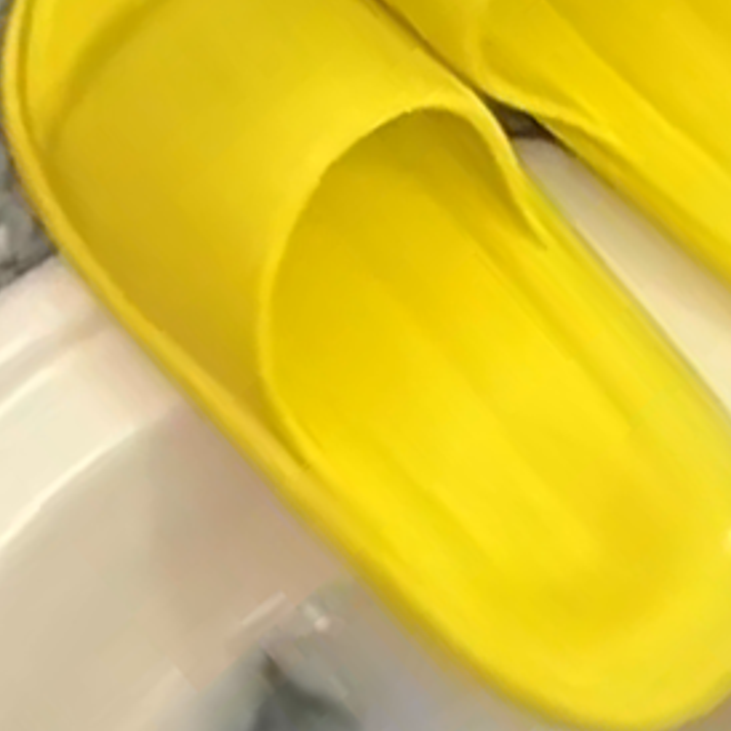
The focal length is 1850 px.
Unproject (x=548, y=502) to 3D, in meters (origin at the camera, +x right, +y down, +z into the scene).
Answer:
(0.047, 0.035, 0.481)

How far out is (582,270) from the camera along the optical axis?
0.48 metres

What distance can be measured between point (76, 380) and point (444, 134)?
0.13m

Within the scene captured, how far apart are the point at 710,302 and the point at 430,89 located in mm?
115

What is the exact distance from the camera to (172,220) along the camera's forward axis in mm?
448

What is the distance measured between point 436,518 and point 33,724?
0.534 ft

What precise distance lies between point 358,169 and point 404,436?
0.227 ft

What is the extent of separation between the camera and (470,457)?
480mm

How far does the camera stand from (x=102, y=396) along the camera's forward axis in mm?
534

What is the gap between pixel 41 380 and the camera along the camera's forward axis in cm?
53.3

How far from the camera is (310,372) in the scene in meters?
0.47

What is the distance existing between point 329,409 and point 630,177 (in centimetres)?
9.9

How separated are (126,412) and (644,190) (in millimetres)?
161

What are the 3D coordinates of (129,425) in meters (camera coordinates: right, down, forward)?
(-0.066, 0.016, 0.536)

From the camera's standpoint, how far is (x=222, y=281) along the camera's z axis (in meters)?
0.44

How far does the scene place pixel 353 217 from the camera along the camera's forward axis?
0.47 m

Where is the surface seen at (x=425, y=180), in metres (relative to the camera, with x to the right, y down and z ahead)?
(0.015, -0.048, 0.474)

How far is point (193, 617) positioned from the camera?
601mm
